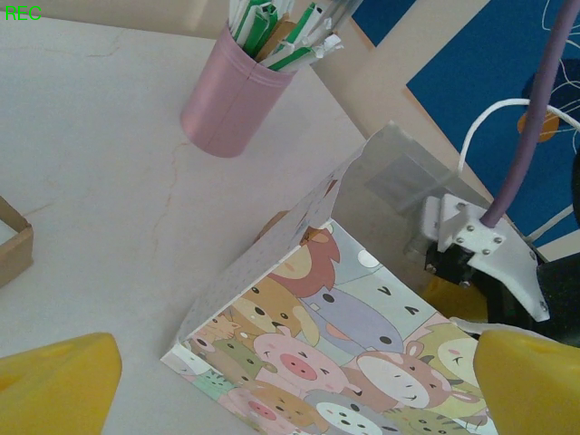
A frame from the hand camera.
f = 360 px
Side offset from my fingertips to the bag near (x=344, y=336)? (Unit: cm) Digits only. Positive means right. 2.7
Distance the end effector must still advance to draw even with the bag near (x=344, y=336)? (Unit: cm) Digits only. 7.7
